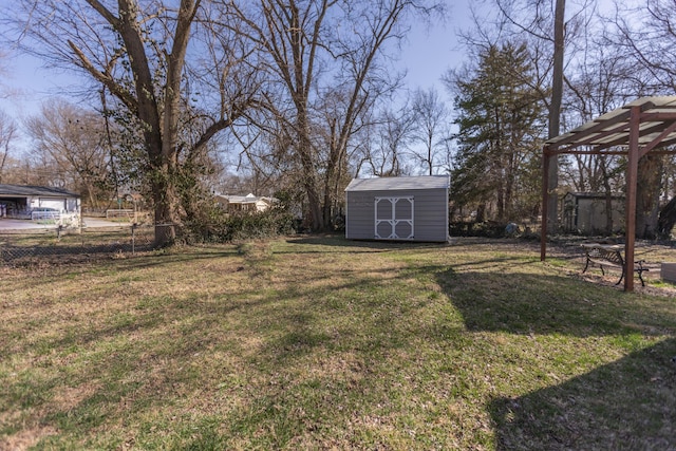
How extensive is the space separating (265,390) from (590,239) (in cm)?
1451

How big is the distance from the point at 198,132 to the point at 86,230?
12.8m

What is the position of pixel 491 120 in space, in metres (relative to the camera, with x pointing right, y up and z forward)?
(9.38, 6.38, 18.95)

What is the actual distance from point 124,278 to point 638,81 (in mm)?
17425

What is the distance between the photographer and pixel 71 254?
28.5 ft

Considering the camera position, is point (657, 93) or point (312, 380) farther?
point (657, 93)

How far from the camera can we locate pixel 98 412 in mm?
2193

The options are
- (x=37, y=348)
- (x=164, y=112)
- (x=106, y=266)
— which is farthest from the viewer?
(x=164, y=112)

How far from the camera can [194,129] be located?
9797 mm

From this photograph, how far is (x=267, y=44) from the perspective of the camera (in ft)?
32.6

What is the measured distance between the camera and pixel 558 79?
1305cm

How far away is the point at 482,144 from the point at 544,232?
536 inches

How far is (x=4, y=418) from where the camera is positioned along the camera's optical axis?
6.98 ft

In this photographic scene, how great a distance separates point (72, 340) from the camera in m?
3.41

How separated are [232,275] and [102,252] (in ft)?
17.0

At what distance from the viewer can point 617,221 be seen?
47.7ft

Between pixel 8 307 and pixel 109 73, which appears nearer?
pixel 8 307

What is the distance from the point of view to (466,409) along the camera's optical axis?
87.3 inches

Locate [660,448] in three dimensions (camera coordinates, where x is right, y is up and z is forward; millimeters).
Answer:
(1919, -1326, 1847)

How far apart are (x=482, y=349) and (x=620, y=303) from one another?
2921 millimetres

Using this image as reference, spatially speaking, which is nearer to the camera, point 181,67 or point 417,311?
point 417,311

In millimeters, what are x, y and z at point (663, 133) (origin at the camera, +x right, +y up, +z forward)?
(4814, 1357, 4586)

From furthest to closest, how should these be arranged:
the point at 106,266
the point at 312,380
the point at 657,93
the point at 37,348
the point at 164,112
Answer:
1. the point at 657,93
2. the point at 164,112
3. the point at 106,266
4. the point at 37,348
5. the point at 312,380
